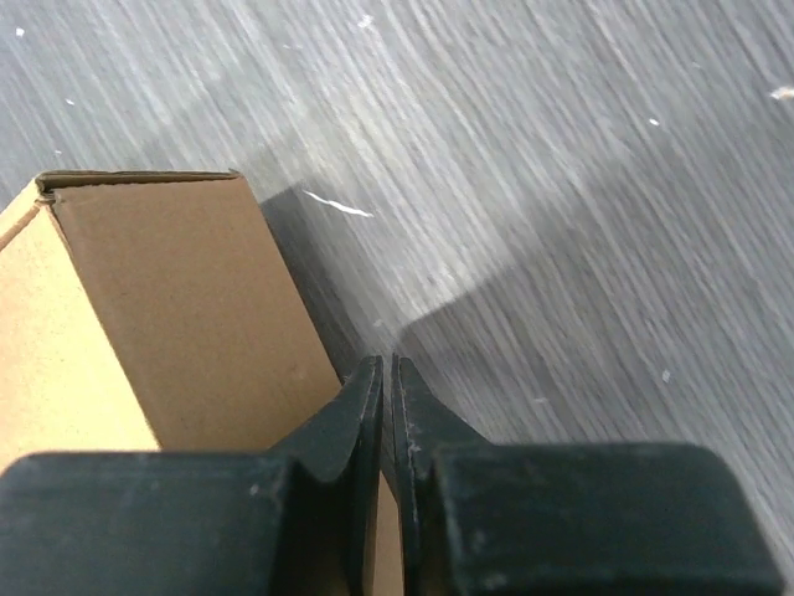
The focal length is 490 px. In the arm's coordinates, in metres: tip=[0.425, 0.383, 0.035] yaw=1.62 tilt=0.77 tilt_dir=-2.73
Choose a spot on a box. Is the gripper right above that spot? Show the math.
Box: at (158, 329)
Going straight down, the gripper lands at: (400, 348)
Error right in the image: about -0.039 m
Error up in the image: about 0.017 m
Image right, in the arm's axes = (cos(yaw), sin(yaw)) = (cos(1.62), sin(1.62)) = (-0.049, 0.999)
Image up, in the arm's axes = (-sin(yaw), cos(yaw)) = (-0.999, -0.049)
Move = error right * image right + error up * image up = -0.039 * (-0.049, 0.999) + 0.017 * (-0.999, -0.049) = (-0.015, -0.040) m
Goal = tip + move = (0.425, 0.383) + (-0.015, -0.040) = (0.410, 0.343) m
Length of the move = sqrt((-0.015)^2 + (-0.040)^2) = 0.043 m
Lined up (within 0.02 m)? 0.043 >= 0.02, so no
